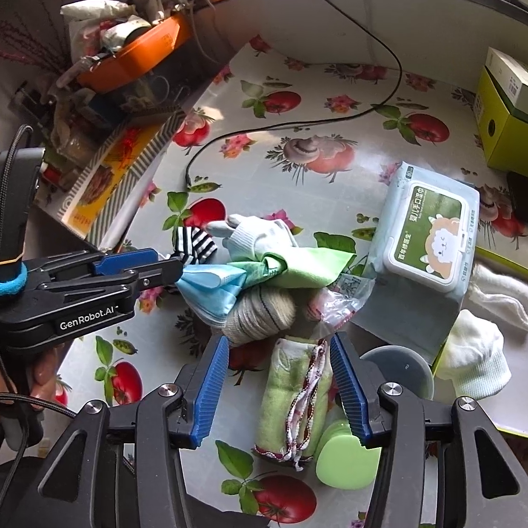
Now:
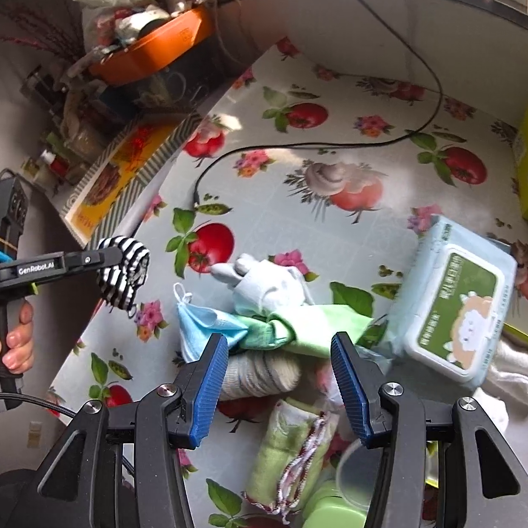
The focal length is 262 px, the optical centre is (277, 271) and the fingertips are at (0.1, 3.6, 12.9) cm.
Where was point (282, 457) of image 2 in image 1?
[287, 396]
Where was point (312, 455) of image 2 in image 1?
[316, 387]
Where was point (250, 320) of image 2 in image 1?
[245, 262]
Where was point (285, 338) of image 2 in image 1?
[277, 268]
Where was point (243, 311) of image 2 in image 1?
[238, 258]
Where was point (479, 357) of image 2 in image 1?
[457, 268]
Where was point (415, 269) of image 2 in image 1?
[386, 205]
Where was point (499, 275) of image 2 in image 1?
[463, 201]
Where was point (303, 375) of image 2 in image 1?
[298, 311]
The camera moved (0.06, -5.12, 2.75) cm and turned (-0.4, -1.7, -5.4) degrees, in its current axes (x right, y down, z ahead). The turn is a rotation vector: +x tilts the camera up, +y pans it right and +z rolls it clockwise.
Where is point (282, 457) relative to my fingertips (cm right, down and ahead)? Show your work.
Match in image 1: (287, 396)
Lens distortion: too large to triangulate
Estimated depth ~ 18.2 cm
Right of the camera ~ 0.4 cm
Down from the camera ~ 15.8 cm
From the fingertips = (right, down, depth) - fingertips = (0.4, 15.8, 18.2) - (0.1, 3.6, 12.9) = (0.3, 12.2, 5.3) cm
Would the fingertips close on that exact spot? no
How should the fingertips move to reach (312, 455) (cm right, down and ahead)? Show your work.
Match in image 1: (316, 387)
Lens distortion: too large to triangulate
Estimated depth ~ 17.2 cm
Right of the camera ~ 2.8 cm
Down from the camera ~ 14.8 cm
From the fingertips = (right, down, depth) - fingertips = (2.8, 14.8, 17.2) - (0.1, 3.6, 12.9) = (2.7, 11.2, 4.3) cm
Would the fingertips close on that exact spot? no
